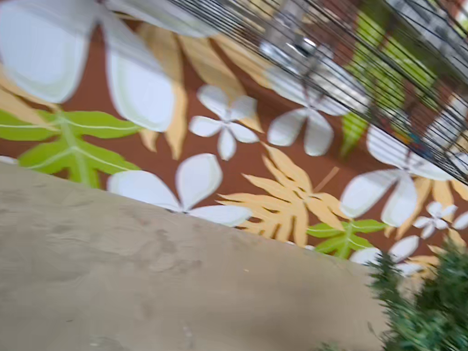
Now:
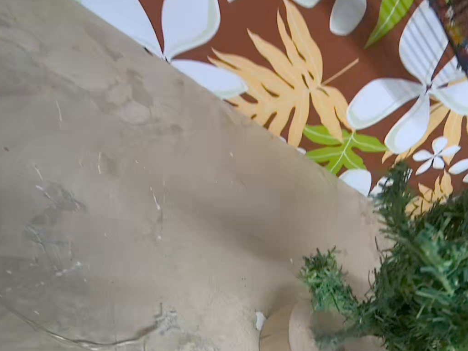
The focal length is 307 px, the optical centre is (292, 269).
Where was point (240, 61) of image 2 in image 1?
[242, 196]
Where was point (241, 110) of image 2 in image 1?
[250, 230]
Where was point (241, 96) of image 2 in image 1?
[248, 220]
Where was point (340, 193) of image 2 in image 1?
[354, 274]
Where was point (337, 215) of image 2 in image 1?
[355, 296]
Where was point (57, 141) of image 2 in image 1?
[106, 303]
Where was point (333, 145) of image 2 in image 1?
[337, 235]
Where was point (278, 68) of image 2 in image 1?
[273, 192]
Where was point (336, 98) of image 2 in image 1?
[328, 199]
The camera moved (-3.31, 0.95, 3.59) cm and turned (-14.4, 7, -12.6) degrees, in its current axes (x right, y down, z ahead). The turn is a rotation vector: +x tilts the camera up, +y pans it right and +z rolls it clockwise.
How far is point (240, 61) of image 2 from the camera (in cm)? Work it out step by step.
In image 1: (242, 196)
Lens distortion: small, but non-square pixels can throw off triangulation
Estimated depth ≈ 44.3 cm
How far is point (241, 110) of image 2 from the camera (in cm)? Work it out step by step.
In image 1: (250, 230)
Lens distortion: small, but non-square pixels can throw off triangulation
Estimated depth ≈ 51.0 cm
